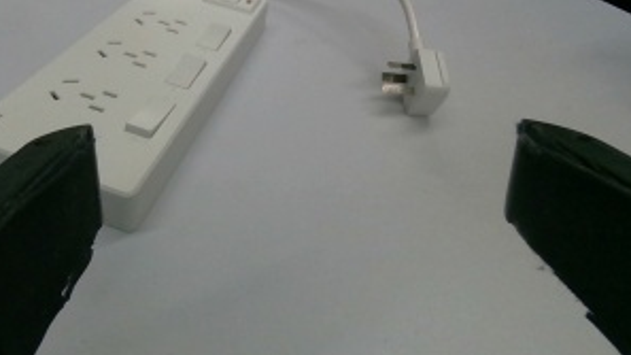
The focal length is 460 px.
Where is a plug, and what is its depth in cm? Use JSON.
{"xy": [415, 83], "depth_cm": 29.5}
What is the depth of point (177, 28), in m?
0.299
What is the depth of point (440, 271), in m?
0.213
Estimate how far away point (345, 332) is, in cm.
18.3
